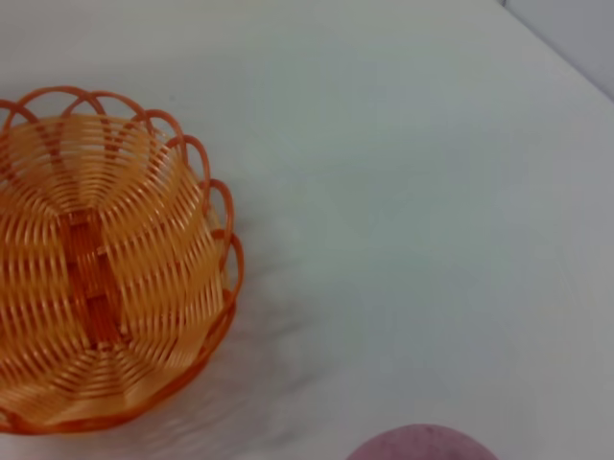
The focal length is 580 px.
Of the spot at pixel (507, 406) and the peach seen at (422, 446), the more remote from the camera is the spot at pixel (507, 406).
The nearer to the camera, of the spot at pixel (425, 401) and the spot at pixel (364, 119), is the spot at pixel (425, 401).
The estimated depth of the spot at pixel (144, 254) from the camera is 267 millimeters.
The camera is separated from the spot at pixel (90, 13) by 401 millimeters.
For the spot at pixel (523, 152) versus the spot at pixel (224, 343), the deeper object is the spot at pixel (523, 152).
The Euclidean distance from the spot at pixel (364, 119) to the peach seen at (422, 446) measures 212 millimeters.
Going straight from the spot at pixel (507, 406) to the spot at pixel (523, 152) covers 162 millimeters.
